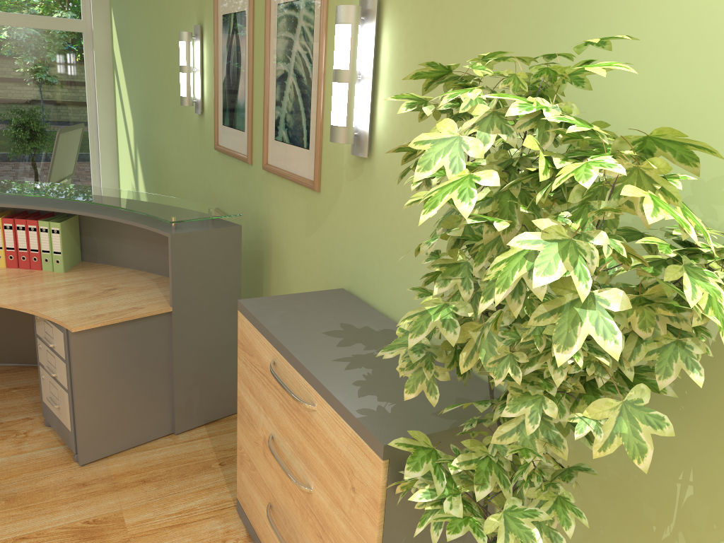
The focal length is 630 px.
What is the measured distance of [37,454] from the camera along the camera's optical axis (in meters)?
3.02

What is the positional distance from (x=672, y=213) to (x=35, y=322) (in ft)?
10.0

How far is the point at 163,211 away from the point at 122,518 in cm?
143

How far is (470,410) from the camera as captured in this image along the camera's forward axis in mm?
1709

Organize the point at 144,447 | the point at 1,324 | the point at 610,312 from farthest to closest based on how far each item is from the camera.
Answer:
the point at 1,324 > the point at 144,447 > the point at 610,312

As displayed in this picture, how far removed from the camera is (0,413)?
3.36 metres

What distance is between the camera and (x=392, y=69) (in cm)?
222

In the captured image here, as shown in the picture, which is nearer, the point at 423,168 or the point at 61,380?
the point at 423,168

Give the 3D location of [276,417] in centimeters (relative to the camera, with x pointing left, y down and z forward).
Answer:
(30, 51, 217)

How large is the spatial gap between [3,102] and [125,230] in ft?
16.8

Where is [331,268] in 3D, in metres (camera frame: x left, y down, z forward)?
(0.14, -0.01, 2.79)

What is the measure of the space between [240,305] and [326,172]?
0.72 meters

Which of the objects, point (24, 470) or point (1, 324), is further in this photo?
point (1, 324)

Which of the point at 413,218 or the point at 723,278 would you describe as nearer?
the point at 723,278

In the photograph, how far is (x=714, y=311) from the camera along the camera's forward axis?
39.9 inches

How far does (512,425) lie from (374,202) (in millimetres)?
1351

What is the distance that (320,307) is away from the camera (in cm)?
242

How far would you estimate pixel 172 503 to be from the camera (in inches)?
108

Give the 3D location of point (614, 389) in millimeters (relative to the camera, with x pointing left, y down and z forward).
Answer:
(-458, 214, 1140)

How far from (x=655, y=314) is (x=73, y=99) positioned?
26.6ft

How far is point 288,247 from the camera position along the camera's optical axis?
10.5 ft

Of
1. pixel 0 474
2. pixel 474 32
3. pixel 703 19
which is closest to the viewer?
pixel 703 19

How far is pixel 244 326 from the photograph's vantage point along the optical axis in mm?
2400
